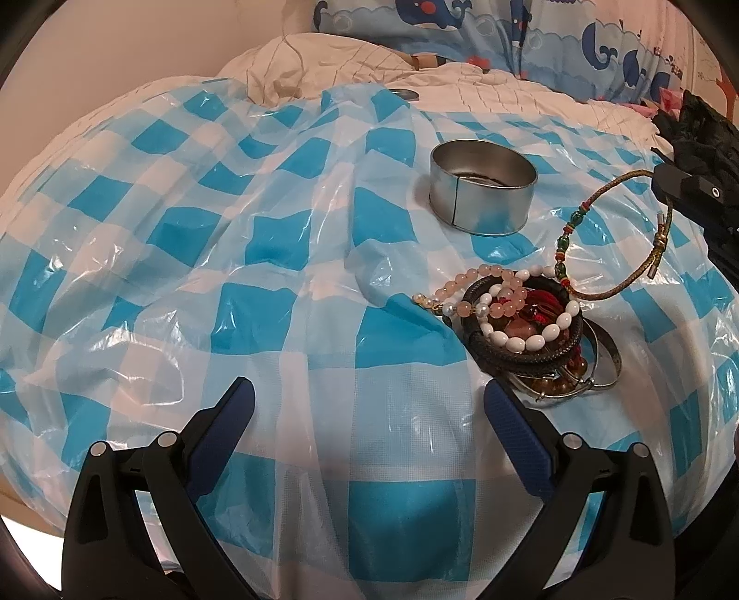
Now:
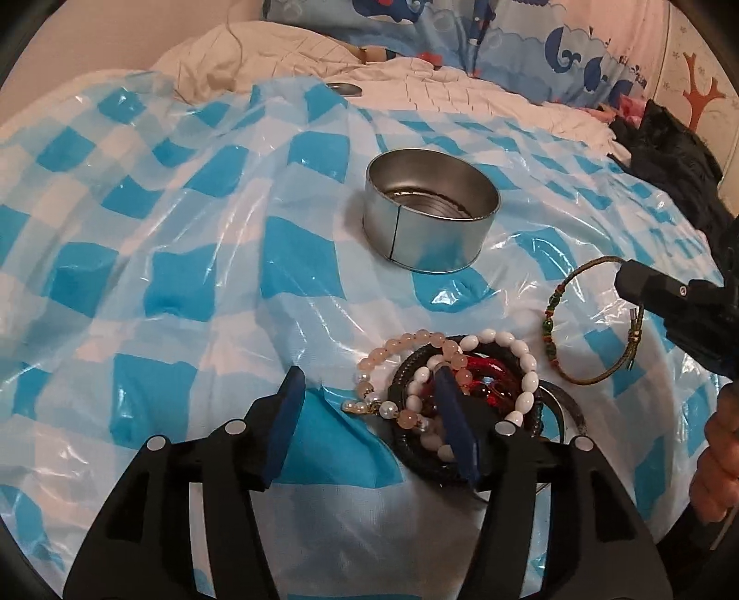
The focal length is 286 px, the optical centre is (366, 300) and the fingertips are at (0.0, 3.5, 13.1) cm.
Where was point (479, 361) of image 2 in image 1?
[529, 292]
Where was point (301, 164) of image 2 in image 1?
[378, 151]
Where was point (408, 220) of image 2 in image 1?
[466, 192]
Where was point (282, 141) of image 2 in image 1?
[358, 135]
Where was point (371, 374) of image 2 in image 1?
[445, 300]
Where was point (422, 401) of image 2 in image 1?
[487, 315]
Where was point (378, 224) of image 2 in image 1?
[442, 196]
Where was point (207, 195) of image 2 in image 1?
[298, 175]
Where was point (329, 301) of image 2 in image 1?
[408, 245]
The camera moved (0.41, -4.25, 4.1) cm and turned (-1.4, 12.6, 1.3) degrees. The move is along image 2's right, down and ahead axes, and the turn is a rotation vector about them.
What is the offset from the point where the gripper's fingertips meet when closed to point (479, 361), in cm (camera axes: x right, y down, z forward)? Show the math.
Match in image 1: (529, 292)
Lens distortion: too large to triangulate
Depth ≈ 12.7 cm
Right of the camera ≈ 5.4 cm
Down from the camera ≈ 2.9 cm
Offset = (right, down, depth) − fingertips = (5.4, 2.9, 12.7) − (0.0, 3.5, 13.1) = (5.4, -0.6, -0.4) cm
If I closed now, would that point be between the fingertips? no
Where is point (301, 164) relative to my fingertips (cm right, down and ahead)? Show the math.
Match in image 1: (378, 151)
Lens distortion: too large to triangulate
Depth ≈ 19.6 cm
Right of the camera ≈ -5.0 cm
Down from the camera ≈ -10.4 cm
Offset = (right, down, depth) − fingertips = (-5.0, -10.4, 19.6) − (0.0, 3.5, 13.1) = (-5.0, -13.9, 6.5) cm
If I closed now, would that point be between the fingertips? no
